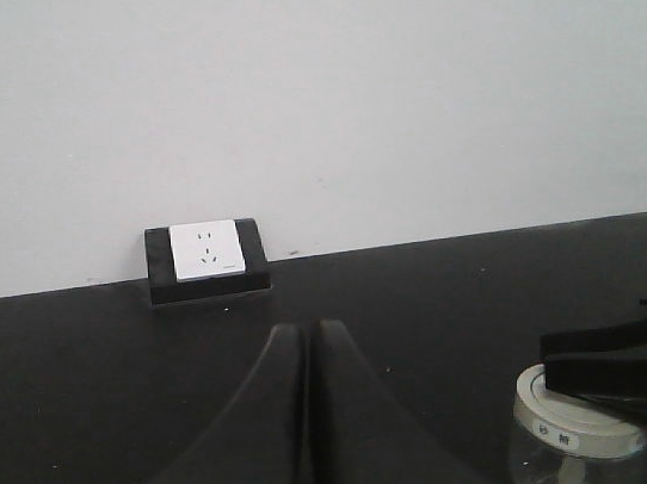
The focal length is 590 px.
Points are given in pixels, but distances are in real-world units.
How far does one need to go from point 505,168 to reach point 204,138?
472mm

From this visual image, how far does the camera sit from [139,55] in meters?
0.695

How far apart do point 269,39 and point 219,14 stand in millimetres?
70

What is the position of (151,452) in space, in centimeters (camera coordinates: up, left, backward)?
(-16.5, 13.5, -46.6)

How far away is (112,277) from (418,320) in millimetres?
409

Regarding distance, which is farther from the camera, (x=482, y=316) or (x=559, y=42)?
(x=559, y=42)

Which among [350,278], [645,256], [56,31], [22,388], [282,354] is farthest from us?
[645,256]

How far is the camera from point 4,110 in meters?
0.667

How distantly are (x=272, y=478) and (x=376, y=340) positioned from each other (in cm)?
57.5

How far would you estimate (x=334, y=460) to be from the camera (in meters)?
0.075

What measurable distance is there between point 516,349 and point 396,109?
15.00 inches

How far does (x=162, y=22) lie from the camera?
689 mm

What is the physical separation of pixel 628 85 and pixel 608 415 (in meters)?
0.735

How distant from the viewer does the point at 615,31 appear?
0.888 metres

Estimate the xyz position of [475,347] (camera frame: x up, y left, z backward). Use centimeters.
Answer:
(-10.9, -15.8, -62.0)

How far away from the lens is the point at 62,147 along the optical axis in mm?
705

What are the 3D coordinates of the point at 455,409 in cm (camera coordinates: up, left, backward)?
(-14.5, -11.4, -52.0)

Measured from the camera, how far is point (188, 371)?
57.7 centimetres

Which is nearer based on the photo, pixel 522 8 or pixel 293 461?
pixel 293 461

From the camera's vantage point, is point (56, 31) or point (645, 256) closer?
point (56, 31)

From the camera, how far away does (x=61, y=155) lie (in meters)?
0.708

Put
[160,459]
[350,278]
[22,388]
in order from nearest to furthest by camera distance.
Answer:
[160,459] < [22,388] < [350,278]

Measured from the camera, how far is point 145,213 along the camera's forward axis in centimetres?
77.0
